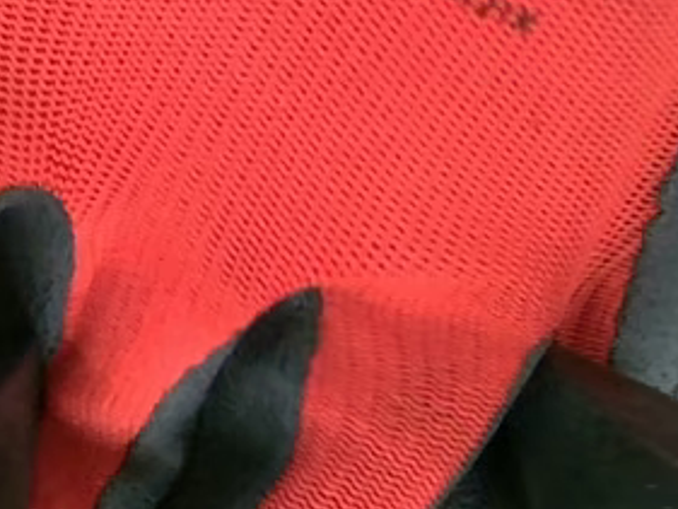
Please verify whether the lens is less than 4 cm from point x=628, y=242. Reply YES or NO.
NO.
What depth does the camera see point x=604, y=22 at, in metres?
0.081 m.
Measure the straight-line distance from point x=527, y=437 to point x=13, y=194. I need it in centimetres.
6.0 cm.
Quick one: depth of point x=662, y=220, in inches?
3.6 in.
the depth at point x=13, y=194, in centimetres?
8.3 cm.
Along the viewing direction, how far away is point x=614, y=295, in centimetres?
9.6 cm.
